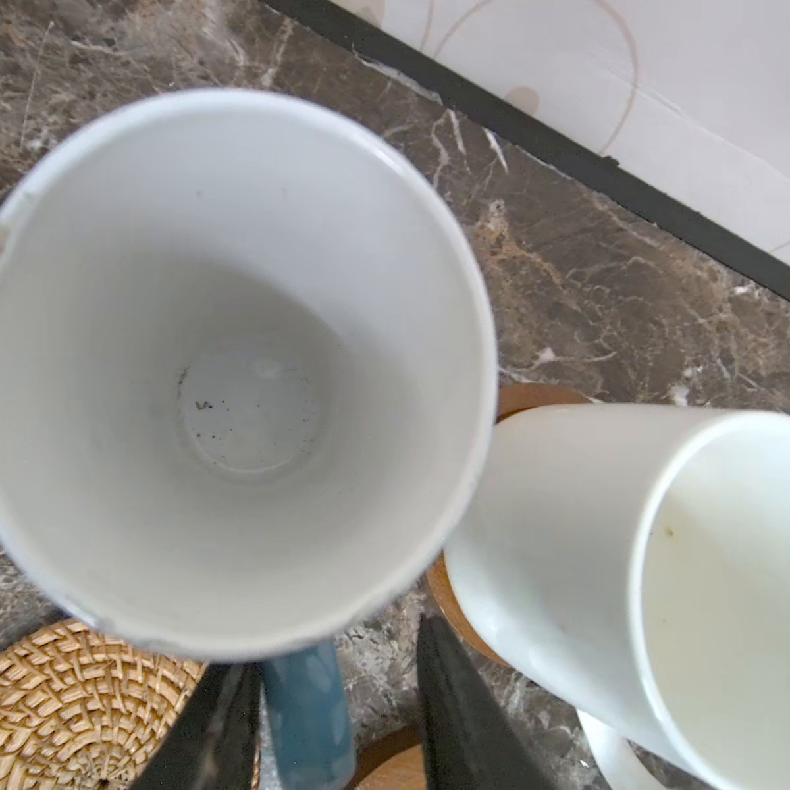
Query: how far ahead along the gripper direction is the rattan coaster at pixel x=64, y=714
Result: 28 mm
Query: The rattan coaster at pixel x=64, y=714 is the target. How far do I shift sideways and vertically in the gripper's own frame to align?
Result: left 91 mm, down 69 mm
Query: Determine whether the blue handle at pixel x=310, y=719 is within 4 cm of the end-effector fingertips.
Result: yes
